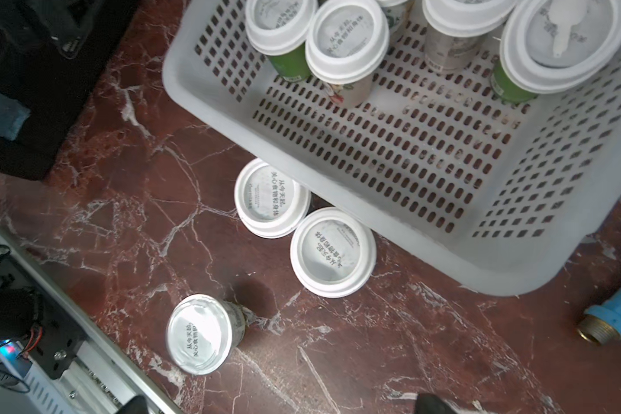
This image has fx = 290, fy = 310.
Q: Mirror this picture across its horizontal midline: is the basket at <483, 181> now right or left of centre?
A: right
Q: In a per-half count of items, which half's total, left or right, does the basket at <483, 181> not add to?
A: left
